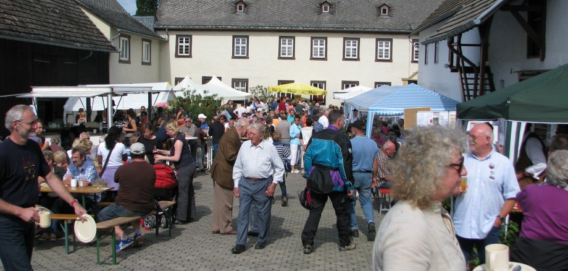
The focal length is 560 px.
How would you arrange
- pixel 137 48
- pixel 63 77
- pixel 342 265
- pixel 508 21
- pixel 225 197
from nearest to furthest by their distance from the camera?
pixel 342 265 < pixel 225 197 < pixel 508 21 < pixel 63 77 < pixel 137 48

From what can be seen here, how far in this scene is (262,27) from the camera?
3891 centimetres

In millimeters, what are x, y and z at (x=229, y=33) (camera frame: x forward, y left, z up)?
(39406, 3850, 7200)

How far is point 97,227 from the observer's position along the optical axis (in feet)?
22.7

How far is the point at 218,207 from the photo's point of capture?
890 cm

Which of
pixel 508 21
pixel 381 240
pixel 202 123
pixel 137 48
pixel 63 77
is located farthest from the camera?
pixel 137 48

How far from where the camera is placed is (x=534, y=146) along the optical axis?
25.1 ft

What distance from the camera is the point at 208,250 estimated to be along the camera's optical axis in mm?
8023

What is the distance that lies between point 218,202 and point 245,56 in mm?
31267

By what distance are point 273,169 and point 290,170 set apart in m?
9.85

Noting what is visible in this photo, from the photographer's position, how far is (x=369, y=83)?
38938 mm

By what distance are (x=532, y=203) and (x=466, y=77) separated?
1326 cm

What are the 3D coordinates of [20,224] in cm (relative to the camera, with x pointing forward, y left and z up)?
(482, 227, -77)

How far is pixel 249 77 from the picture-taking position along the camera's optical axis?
130 ft

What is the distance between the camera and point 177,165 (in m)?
9.66

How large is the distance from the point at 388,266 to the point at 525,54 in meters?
12.6

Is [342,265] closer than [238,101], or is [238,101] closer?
[342,265]

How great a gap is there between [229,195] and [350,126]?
2546mm

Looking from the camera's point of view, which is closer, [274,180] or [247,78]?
[274,180]

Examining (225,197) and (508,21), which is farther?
(508,21)

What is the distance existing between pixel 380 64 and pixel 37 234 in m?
32.9

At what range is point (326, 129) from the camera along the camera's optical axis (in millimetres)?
7781

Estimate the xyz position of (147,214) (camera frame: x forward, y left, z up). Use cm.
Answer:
(800, 195, -113)
